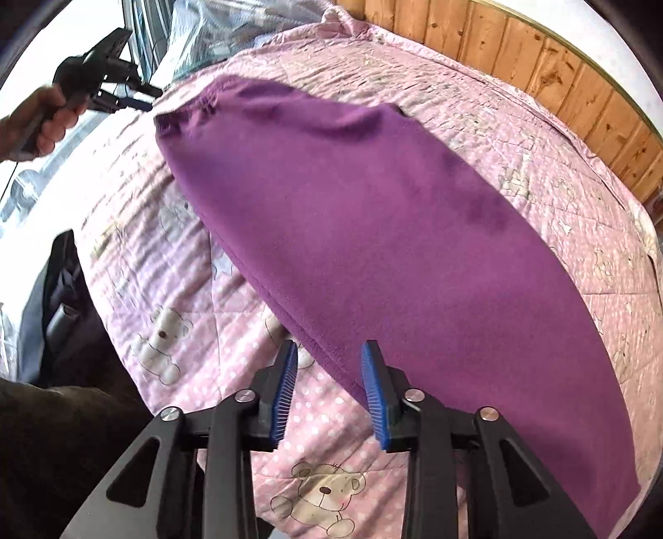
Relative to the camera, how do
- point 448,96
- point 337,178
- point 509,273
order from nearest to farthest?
point 509,273
point 337,178
point 448,96

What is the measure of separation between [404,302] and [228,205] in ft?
0.532

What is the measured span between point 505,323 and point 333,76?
44.1 centimetres

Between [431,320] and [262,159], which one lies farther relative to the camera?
[262,159]

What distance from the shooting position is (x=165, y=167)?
25.6cm

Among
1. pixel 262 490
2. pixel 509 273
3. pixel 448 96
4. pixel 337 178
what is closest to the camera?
pixel 262 490

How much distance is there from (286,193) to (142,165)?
260mm

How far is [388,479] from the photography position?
130mm

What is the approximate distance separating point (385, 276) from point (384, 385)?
103mm

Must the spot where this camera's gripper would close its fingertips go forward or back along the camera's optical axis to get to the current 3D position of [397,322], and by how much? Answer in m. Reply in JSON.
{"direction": "forward", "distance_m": 0.035}

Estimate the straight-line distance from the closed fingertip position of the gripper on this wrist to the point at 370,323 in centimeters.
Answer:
4.4

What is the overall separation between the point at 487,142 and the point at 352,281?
0.290 m

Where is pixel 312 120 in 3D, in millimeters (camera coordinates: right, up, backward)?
(-17, 172, -231)

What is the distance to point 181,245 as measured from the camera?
20.4 cm

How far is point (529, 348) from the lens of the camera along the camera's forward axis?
149mm

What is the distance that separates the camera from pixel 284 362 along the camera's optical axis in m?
0.097

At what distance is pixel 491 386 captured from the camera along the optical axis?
144 millimetres

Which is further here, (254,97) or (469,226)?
(254,97)

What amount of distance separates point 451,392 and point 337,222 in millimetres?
151

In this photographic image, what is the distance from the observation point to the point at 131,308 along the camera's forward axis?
0.598ft

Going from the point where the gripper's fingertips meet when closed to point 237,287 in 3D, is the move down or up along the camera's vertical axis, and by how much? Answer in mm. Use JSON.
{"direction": "up", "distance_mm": 32}

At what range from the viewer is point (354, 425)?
0.143 meters

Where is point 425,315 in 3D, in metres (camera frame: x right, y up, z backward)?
(0.067, -0.023, -0.165)

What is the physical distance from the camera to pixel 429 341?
0.158 meters

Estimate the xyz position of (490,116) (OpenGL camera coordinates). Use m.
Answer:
(0.267, 0.273, -0.291)

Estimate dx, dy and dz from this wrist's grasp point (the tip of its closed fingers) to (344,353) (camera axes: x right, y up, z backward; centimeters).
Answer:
(0.9, -0.8, -2.6)

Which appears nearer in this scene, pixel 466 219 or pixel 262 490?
pixel 262 490
